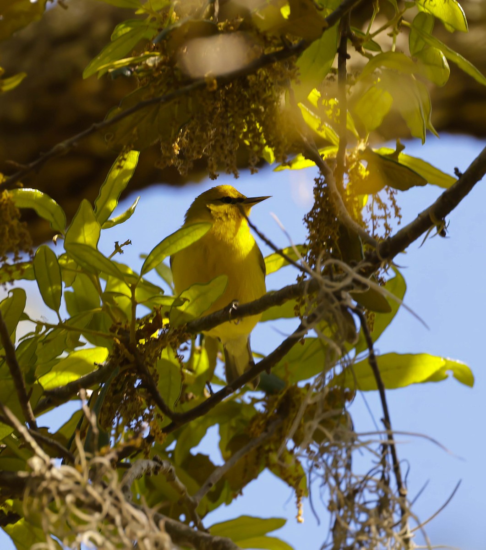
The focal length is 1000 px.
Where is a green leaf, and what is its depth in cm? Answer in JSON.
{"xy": [403, 371], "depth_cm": 51.6}
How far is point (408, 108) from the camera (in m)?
0.46
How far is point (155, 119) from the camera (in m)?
0.42
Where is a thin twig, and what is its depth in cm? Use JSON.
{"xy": [387, 424], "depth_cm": 39.7}
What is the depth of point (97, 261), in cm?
44.1
